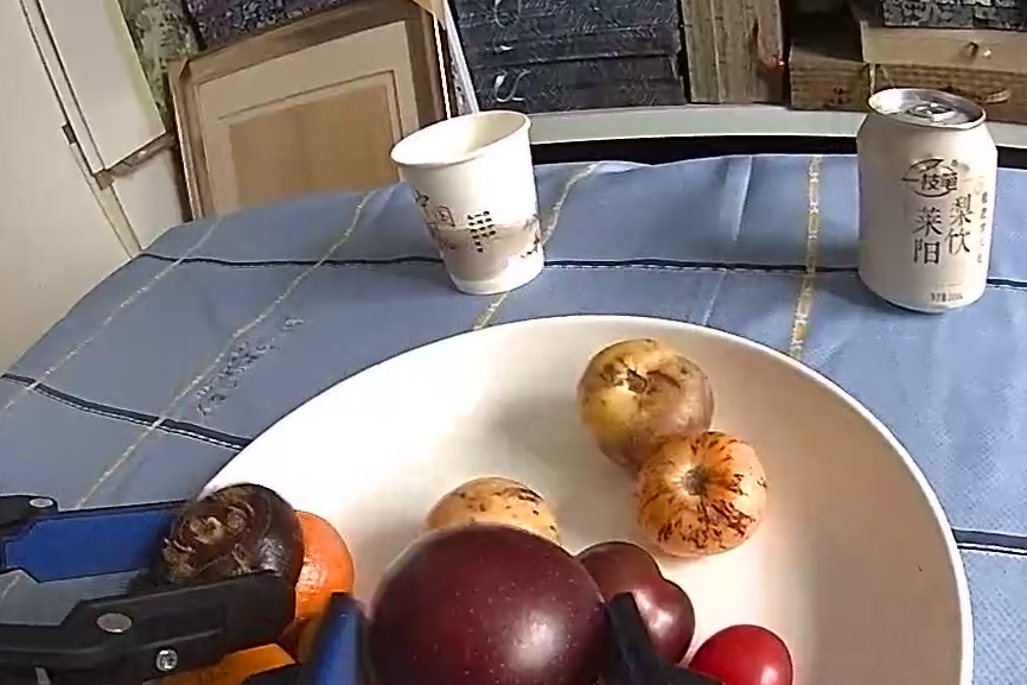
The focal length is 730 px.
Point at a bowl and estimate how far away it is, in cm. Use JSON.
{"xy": [853, 570], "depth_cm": 18.8}
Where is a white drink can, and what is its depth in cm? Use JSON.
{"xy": [926, 152], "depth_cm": 23.9}
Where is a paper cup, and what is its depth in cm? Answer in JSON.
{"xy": [465, 167], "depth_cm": 33.6}
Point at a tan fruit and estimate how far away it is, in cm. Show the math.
Pixel: (702, 489)
Endpoints: (638, 493), (767, 493)
Apparent size = 767 - 638 = 129 px
Physical size: about 3.9 cm
Distance from the camera = focal length * physical size / apparent size = 730 * 3.9 / 129 = 22.1 cm
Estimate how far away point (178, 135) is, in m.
1.435
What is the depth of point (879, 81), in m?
0.910
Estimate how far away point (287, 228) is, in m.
0.540
